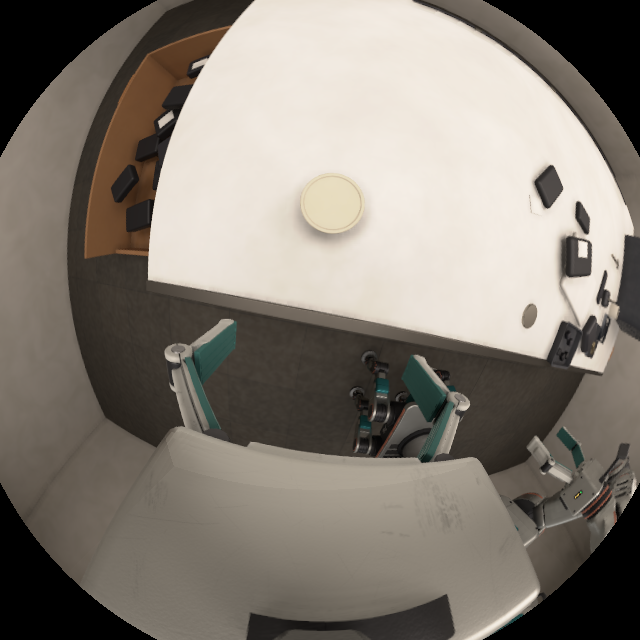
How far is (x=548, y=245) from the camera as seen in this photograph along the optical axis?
339 millimetres

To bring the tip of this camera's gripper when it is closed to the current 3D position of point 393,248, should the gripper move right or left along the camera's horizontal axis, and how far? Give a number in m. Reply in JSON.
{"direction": "right", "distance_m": 0.134}

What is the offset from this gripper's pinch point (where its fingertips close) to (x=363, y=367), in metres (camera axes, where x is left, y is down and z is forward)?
(-0.258, 0.259, 1.089)

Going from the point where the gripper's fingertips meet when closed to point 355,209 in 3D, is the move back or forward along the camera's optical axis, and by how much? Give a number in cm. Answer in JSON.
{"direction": "forward", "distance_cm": 13.1}

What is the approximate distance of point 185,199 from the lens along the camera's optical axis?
0.338 metres

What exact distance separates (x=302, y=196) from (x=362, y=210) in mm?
95

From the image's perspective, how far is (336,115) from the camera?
0.284m

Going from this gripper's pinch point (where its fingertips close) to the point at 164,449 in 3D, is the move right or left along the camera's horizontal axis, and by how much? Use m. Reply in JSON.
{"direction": "left", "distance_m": 0.040}

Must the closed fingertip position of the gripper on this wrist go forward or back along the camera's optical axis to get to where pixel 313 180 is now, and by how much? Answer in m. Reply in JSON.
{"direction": "forward", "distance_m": 0.115}

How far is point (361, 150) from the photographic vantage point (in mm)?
311

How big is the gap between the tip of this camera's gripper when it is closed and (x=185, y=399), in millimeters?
111

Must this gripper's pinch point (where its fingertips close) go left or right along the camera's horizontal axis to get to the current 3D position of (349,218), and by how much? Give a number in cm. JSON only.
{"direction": "right", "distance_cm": 4.3}

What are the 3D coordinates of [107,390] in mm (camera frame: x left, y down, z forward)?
(2343, 777, 1465)

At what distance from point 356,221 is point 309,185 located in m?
0.093

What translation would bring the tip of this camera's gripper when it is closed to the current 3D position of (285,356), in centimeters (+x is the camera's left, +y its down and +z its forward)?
(20.5, 18.7, 107.0)

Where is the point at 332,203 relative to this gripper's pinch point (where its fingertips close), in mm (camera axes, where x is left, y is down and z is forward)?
(-16, -205, 129)

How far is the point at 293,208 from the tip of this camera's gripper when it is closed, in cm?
29.5

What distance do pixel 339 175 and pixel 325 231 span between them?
0.095 m

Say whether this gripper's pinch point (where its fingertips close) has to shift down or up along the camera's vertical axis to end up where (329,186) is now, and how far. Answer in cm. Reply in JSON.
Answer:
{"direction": "up", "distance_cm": 23.2}

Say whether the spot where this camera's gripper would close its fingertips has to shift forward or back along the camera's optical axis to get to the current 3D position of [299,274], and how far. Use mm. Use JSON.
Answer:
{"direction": "forward", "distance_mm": 222}
